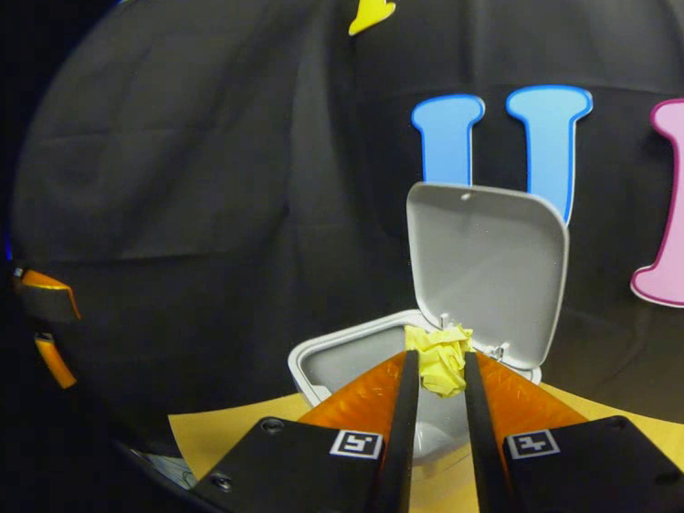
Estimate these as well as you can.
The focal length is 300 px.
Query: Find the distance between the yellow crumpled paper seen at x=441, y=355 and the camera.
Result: 13.7 cm
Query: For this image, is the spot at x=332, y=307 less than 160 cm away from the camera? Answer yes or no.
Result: yes
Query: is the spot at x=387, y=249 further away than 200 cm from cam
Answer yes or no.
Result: no
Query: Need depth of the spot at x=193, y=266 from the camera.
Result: 80.5 cm
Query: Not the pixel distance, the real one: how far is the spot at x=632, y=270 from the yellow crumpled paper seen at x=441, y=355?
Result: 33.1 cm
